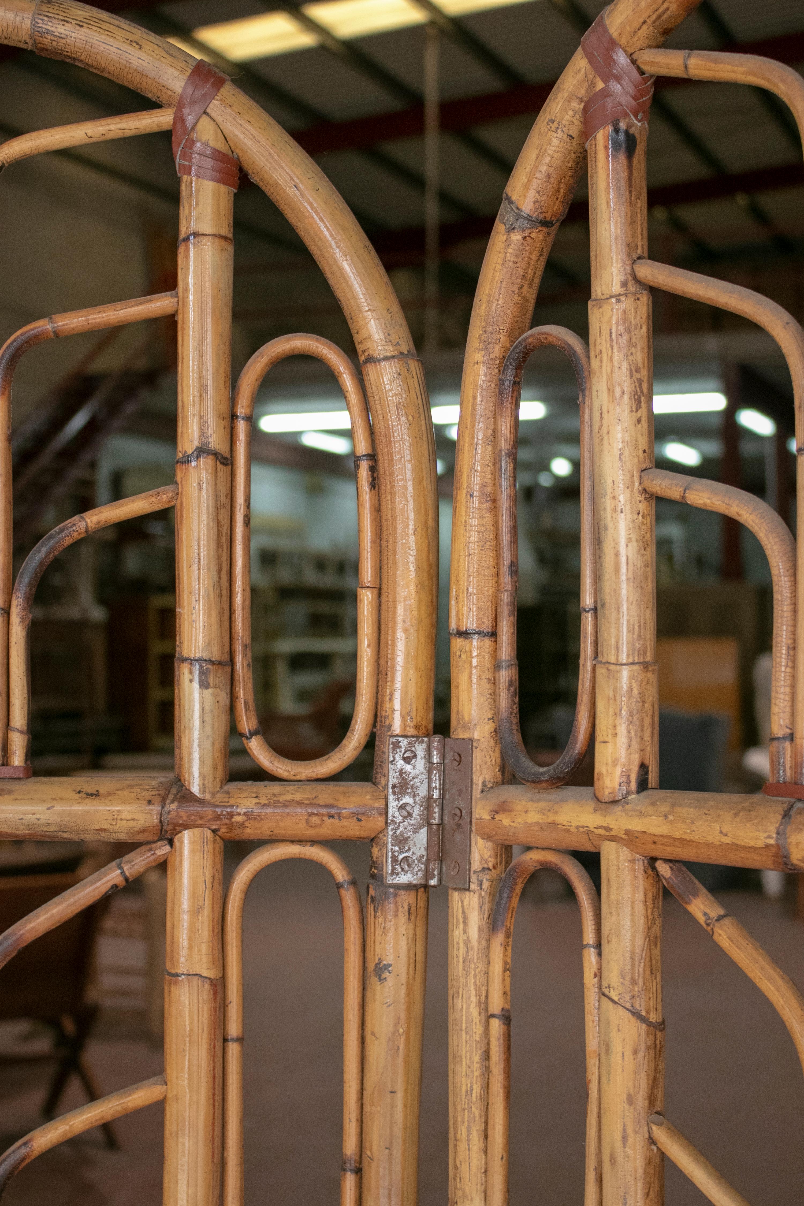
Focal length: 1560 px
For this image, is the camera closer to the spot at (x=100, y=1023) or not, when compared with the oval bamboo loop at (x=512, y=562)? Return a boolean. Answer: false
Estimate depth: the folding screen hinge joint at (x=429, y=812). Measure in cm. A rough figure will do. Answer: About 81 cm from the camera.
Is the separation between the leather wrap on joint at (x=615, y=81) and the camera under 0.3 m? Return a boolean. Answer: false
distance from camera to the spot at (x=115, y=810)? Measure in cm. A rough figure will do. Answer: Maybe 81 cm.
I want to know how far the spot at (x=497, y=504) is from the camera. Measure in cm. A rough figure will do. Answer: It's roughly 81 cm from the lens.
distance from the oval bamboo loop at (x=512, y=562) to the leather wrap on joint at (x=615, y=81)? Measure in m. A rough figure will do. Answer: About 0.24 m apart.
